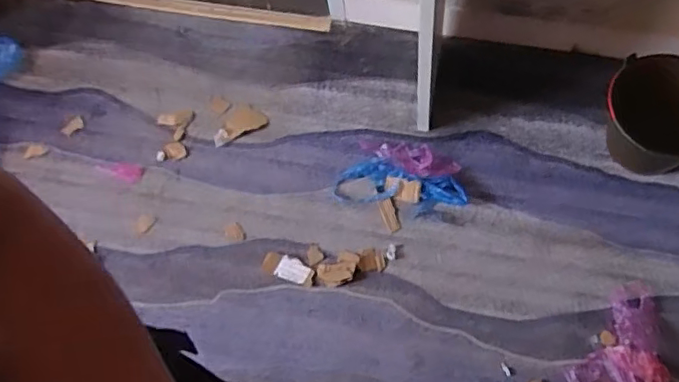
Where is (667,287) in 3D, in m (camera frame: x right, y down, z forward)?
(0.729, 0.215, 1.183)

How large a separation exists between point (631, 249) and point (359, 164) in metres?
0.667

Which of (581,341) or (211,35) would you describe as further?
(211,35)

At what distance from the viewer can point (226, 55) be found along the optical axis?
1563mm

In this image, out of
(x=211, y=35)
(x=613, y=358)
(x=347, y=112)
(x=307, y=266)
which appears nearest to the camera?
(x=613, y=358)

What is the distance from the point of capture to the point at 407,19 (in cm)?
144.6

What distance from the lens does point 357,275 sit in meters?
1.296

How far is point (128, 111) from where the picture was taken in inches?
60.30

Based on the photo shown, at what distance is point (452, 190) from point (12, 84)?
1193mm

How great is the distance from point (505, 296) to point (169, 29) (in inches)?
46.14

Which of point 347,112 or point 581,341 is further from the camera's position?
point 347,112

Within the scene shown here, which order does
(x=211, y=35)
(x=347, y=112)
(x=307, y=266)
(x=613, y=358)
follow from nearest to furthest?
(x=613, y=358), (x=307, y=266), (x=347, y=112), (x=211, y=35)

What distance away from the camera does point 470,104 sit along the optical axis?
1.515 metres

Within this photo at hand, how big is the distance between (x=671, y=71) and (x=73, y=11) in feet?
5.232

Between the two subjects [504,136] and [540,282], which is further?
[504,136]

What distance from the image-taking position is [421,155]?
54.41 inches

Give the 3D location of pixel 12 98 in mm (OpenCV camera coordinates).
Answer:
(-846, -242, 1576)

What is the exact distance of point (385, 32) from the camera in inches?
60.07

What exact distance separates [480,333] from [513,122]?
52.6 centimetres

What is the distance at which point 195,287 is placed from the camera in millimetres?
1334

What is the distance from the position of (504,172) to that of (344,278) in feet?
1.522

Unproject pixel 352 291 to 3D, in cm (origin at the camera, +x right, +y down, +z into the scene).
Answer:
(3.2, 22.9, 128.7)

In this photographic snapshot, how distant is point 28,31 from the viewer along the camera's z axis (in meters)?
1.691
